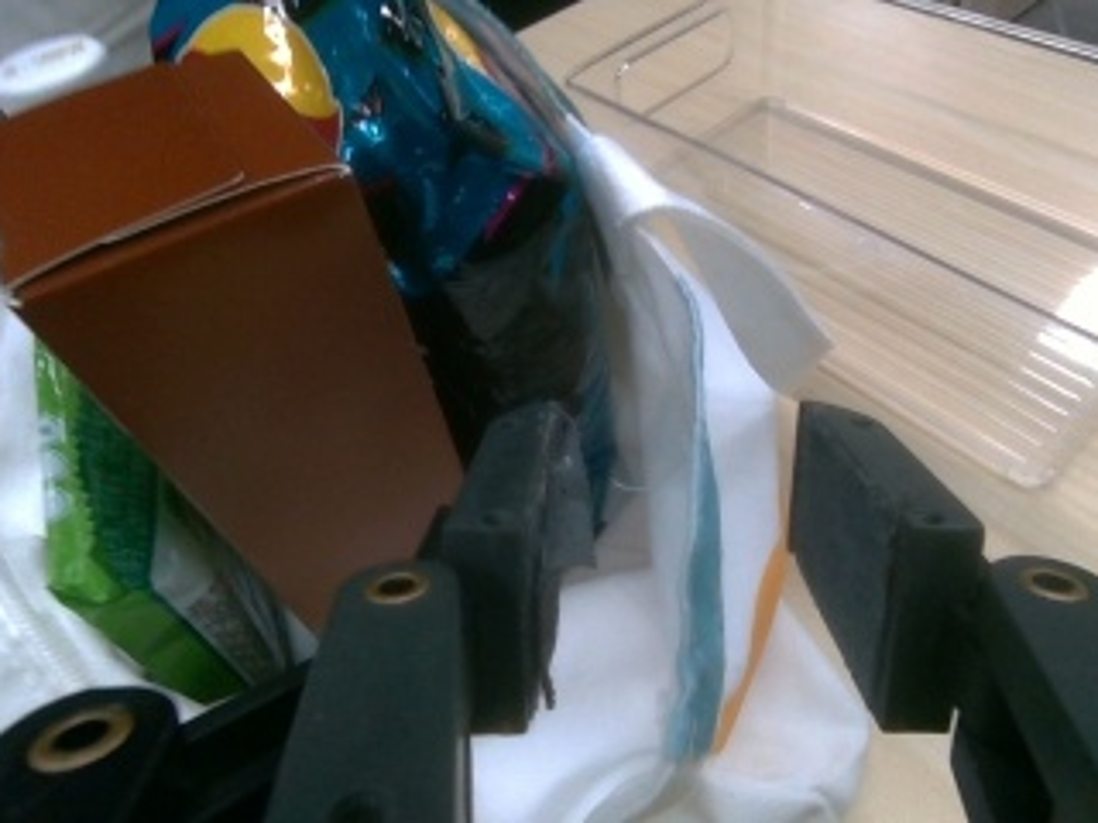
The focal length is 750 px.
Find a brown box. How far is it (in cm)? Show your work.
Location: (193, 272)
Edge pixels: (115, 413), (354, 192)
Apparent span = sqrt((354 - 115)^2 + (413 - 192)^2) = 326 px
True span: about 5.3 cm
Depth = focal length * true span / apparent span = 750 * 5.3 / 326 = 12.2 cm
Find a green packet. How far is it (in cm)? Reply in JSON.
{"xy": [152, 577], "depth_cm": 16.4}
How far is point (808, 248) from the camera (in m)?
0.368
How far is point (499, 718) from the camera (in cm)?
7.5
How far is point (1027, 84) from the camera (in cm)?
43.7
